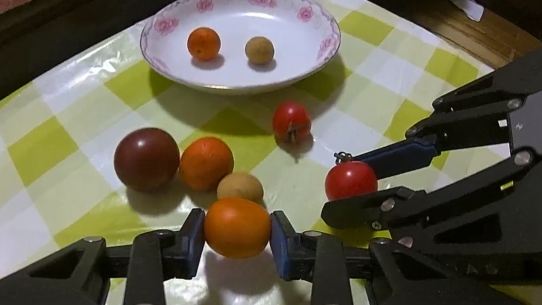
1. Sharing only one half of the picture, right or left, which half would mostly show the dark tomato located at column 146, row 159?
left
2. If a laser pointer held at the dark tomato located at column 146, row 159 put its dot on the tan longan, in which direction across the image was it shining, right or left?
right
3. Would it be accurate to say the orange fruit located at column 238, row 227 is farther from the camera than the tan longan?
no
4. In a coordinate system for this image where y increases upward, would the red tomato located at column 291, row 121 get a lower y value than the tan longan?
yes
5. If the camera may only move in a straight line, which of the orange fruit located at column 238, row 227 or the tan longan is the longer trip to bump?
the tan longan
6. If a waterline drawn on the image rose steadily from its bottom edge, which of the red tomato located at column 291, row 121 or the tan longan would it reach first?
the red tomato
